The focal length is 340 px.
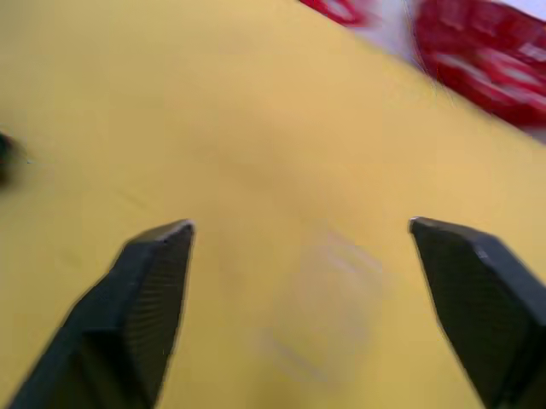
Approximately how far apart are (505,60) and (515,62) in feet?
0.036

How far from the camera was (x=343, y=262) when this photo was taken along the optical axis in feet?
0.549

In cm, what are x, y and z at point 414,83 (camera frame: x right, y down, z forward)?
(13.2, -11.2, 31.3)

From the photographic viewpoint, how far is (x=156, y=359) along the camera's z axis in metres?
0.069

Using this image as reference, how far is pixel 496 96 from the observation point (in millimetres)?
306

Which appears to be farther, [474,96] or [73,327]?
[474,96]

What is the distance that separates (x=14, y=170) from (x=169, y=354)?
0.155 meters

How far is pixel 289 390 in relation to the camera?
4.17 inches

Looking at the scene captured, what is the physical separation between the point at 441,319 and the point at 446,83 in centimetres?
31.4

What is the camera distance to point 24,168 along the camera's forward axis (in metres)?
0.175

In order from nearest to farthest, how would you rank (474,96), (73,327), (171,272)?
(73,327) < (171,272) < (474,96)

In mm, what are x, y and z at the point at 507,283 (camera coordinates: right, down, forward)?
(43, 15, 61)

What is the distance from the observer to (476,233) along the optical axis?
0.247ft

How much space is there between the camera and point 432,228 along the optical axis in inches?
3.52

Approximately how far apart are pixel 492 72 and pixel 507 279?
346mm

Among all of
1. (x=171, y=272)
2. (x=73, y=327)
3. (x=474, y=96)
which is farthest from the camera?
(x=474, y=96)

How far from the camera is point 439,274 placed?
8.6cm

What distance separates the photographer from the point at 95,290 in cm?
6.1

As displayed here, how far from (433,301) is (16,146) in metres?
0.214

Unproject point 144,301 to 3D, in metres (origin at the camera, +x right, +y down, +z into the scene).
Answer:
(-0.025, 0.019, 0.063)

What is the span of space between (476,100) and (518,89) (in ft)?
0.118
